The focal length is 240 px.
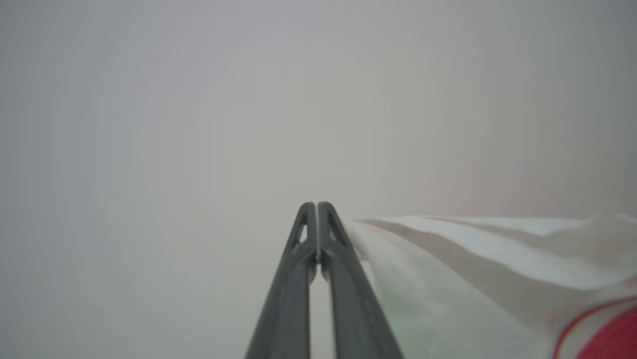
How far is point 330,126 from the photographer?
0.42 meters

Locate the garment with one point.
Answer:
(473,259)

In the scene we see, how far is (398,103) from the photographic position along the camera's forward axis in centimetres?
42.8

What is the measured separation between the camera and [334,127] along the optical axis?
423 mm
